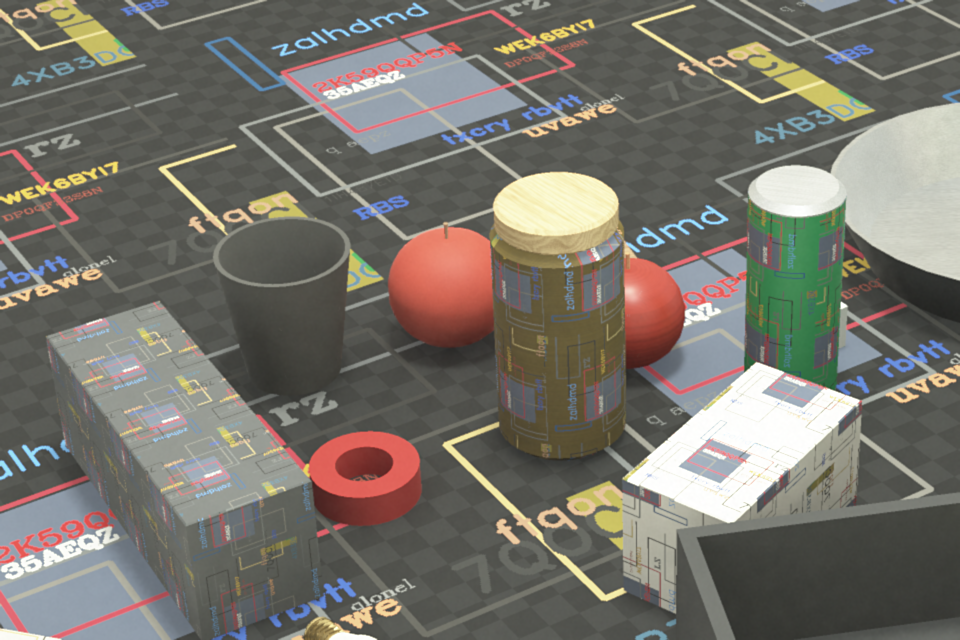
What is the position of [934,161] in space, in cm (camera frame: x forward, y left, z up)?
(145.5, -30.1, 10.5)

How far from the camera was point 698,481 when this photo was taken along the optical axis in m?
1.08

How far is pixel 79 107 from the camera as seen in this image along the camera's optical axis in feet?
5.30

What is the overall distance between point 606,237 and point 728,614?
0.21m

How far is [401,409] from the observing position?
49.93 inches

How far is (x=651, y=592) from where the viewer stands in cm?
110.9

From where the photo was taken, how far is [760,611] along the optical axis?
1.07 meters

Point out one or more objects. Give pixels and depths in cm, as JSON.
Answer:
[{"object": "box", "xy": [738, 470], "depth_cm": 108.4}, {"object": "jar", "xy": [559, 315], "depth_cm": 116.1}]

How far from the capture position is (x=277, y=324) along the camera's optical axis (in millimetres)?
1249

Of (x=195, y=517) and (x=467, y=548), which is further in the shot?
(x=467, y=548)

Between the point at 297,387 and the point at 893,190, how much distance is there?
1.400 feet

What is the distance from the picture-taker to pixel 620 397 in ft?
3.98

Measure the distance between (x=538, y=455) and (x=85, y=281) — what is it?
0.36 m

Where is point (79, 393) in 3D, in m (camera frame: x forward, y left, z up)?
(1.180, 0.215, -0.040)

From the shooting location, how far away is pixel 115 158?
1545 mm

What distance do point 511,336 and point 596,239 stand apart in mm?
76

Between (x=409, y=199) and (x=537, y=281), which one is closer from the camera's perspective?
(x=537, y=281)
